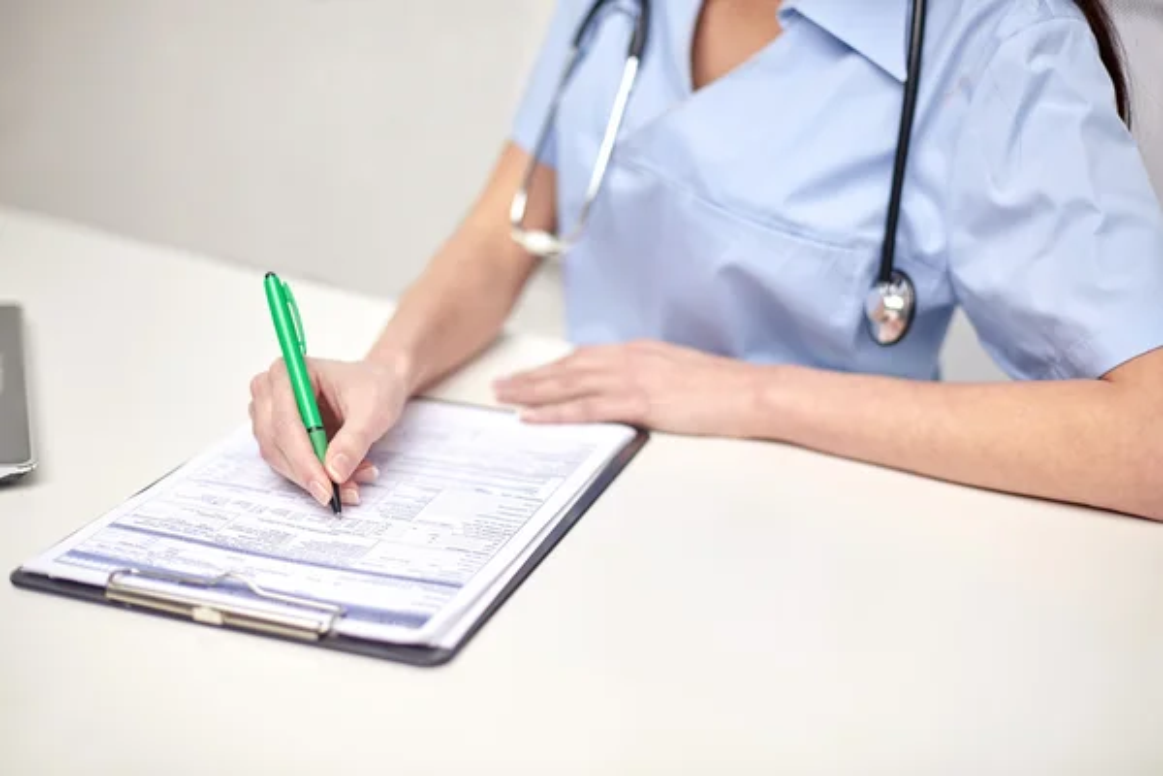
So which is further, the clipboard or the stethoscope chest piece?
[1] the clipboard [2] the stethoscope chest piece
[2]
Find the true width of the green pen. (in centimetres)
1.0 centimetres
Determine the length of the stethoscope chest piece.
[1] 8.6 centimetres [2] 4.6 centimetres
[2]
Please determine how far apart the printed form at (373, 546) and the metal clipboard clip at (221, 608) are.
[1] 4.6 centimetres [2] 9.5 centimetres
[2]
